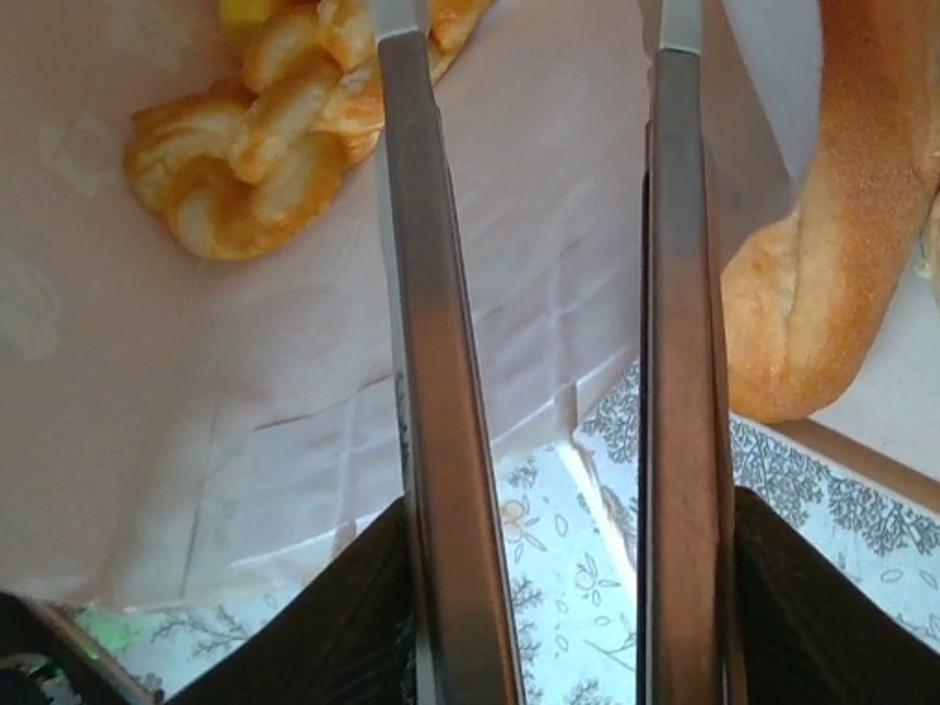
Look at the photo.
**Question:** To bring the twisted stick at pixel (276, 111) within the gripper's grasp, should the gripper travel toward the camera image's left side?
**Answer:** yes

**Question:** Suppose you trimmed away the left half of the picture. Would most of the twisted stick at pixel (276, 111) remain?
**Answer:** no

